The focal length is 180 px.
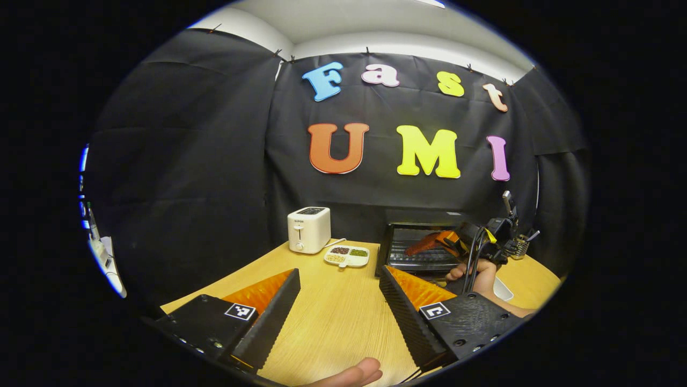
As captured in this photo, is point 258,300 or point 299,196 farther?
point 299,196

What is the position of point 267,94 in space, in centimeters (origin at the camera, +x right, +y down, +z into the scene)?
(-40.9, -63.3, 71.5)

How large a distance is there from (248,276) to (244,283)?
0.037 m

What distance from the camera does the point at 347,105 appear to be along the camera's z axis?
2.560 feet

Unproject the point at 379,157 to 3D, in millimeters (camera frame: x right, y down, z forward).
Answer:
(179, -213, 779)

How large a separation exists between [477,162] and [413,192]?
0.413 meters

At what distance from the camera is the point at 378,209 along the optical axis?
787 mm

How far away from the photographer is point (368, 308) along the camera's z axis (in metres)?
0.309

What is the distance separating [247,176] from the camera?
0.705 m

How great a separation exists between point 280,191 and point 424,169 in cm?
73.6

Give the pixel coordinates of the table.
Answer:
(333, 322)

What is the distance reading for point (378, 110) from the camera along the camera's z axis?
761mm

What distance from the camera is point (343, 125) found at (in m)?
0.795

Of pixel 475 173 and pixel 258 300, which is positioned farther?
pixel 475 173

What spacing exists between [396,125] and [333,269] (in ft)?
2.523

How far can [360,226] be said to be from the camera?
806 mm

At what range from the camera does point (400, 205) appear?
77.3 cm

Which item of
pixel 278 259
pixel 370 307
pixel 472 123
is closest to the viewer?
pixel 370 307
